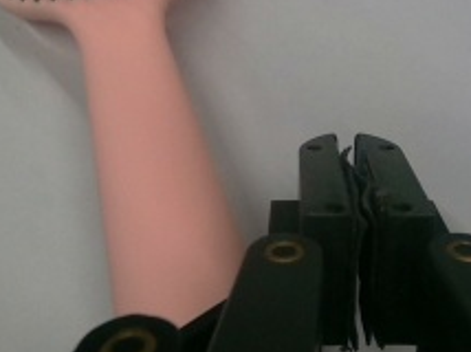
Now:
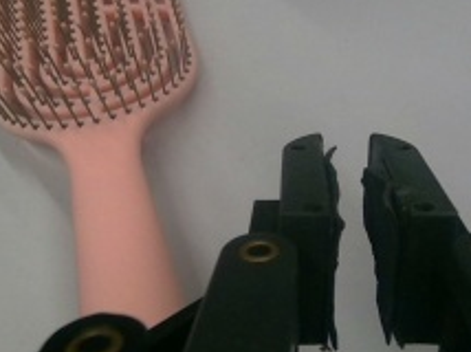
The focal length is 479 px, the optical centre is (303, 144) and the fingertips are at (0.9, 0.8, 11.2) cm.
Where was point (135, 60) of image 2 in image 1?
out of view
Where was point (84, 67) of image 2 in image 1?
out of view
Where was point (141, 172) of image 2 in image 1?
[169, 54]
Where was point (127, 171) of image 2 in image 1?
[152, 51]
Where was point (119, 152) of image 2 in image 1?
[141, 27]
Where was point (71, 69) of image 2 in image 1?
out of view
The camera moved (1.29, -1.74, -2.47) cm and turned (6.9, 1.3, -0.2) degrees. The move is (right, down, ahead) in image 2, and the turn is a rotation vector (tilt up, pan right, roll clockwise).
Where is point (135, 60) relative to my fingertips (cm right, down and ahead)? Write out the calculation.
In image 1: out of view, so can't triangulate
Estimated depth ≈ 16.8 cm
Right of the camera = (x - centre x) × depth / focal length = (135 - 303) × 16.8 / 479 = -5.9 cm
Down from the camera = (y - centre y) × depth / focal length = (60 - 144) × 16.8 / 479 = -2.9 cm
From the fingertips = (right, down, depth) - fingertips = (-5.9, -2.9, 16.8) - (0.9, 0.8, 11.2) = (-6.8, -3.7, 5.6) cm
Between the fingers? no
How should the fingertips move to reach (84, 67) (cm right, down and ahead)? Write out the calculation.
In image 1: out of view, so can't triangulate
Estimated depth ≈ 16.3 cm
Right of the camera = (x - centre x) × depth / focal length = (84 - 303) × 16.3 / 479 = -7.5 cm
Down from the camera = (y - centre y) × depth / focal length = (67 - 144) × 16.3 / 479 = -2.6 cm
From the fingertips = (right, down, depth) - fingertips = (-7.5, -2.6, 16.3) - (0.9, 0.8, 11.2) = (-8.4, -3.4, 5.1) cm
Between the fingers? no
